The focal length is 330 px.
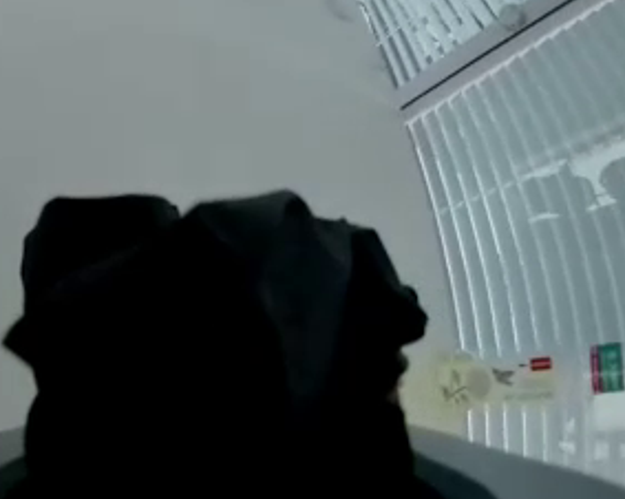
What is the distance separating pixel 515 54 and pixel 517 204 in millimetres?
199

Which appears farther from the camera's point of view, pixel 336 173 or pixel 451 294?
pixel 451 294

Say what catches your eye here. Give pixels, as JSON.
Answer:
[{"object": "folded black umbrella", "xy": [208, 352]}]

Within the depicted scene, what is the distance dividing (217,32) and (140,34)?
83 mm

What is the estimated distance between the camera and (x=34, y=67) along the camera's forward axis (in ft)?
0.539

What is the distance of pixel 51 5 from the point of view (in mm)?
181

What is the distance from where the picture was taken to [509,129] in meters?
0.408

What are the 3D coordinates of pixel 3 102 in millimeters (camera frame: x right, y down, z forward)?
(-192, -97, 146)

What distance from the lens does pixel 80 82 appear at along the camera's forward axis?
0.184 metres

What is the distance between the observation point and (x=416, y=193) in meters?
0.428

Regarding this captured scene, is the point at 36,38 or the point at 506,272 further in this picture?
the point at 506,272

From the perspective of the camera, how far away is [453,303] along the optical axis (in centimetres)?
42.3

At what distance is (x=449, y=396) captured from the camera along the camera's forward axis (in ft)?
1.089

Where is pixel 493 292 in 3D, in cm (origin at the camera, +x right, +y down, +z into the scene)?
(23.1, 5.4, 41.1)

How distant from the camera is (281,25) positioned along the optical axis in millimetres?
356

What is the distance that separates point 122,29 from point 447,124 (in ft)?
1.393

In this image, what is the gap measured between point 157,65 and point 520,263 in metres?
0.445

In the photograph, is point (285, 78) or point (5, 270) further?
point (285, 78)
